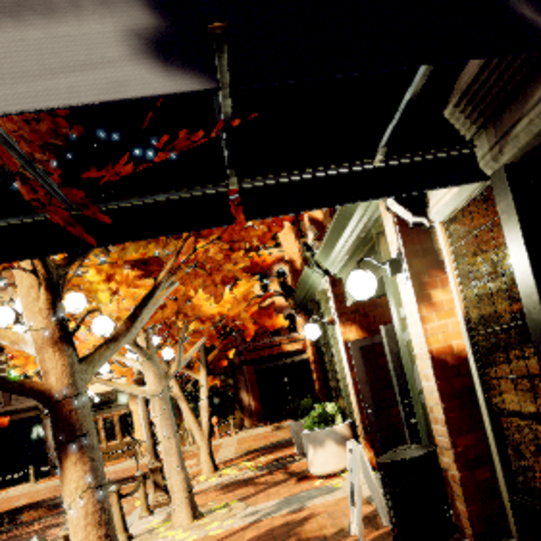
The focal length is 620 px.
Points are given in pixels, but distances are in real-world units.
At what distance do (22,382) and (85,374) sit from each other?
45 centimetres

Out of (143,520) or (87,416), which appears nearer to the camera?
(87,416)

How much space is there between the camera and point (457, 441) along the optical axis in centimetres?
557

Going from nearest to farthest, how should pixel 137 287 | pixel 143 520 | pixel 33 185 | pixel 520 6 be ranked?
pixel 520 6, pixel 33 185, pixel 137 287, pixel 143 520

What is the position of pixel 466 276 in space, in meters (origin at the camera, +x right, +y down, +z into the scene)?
(1.79, 0.06, 5.35)

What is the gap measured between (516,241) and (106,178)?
2.76 meters

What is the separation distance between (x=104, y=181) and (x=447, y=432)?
367 cm

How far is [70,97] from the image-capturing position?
2335 millimetres

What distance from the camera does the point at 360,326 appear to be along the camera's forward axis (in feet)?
35.3

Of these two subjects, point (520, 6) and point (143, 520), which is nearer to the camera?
point (520, 6)

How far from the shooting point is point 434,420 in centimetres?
596

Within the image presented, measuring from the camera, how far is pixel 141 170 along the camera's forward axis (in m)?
4.31

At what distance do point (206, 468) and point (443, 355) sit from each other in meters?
11.5

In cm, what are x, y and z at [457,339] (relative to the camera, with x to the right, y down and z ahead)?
(183, 68, 575)

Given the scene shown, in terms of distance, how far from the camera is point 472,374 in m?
5.68

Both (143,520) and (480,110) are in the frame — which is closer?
(480,110)

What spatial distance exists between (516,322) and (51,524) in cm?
1414

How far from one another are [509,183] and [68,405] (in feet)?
12.3

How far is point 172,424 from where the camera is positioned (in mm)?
10482

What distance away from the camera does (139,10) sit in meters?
2.41

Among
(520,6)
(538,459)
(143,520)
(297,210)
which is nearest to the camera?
(520,6)

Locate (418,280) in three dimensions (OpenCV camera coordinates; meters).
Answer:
(1.47, 0.10, 5.85)

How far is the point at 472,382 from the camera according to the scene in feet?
18.6
